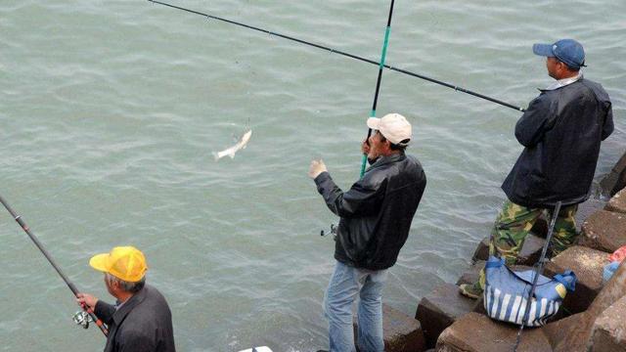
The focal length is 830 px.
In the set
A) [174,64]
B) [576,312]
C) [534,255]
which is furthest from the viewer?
[174,64]

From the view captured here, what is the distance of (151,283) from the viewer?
758cm

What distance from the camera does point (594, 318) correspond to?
4953mm

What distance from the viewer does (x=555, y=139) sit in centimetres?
584

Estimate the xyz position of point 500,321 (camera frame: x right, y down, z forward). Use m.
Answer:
(1.28, 0.99, 5.63)

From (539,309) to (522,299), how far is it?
13 centimetres

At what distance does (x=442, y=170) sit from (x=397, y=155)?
16.1ft

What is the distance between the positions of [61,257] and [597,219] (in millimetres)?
4847

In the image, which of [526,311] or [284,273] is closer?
[526,311]

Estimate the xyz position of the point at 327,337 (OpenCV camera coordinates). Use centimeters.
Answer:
(12, 137, 699)

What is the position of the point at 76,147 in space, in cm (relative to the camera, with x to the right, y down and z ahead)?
(-271, -33, 949)

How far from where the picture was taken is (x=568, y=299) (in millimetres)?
6191

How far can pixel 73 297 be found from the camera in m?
7.36

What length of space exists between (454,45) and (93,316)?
962 cm

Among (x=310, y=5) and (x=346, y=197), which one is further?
(x=310, y=5)

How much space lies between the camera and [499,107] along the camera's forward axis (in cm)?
1158

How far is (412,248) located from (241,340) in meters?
2.32

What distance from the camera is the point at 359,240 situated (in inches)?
206

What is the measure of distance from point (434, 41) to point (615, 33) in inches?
140

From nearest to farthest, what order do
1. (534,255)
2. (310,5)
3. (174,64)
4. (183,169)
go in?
1. (534,255)
2. (183,169)
3. (174,64)
4. (310,5)

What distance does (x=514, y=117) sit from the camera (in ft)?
37.1

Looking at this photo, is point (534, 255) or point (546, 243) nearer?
point (546, 243)

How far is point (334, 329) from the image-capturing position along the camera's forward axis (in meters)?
5.65
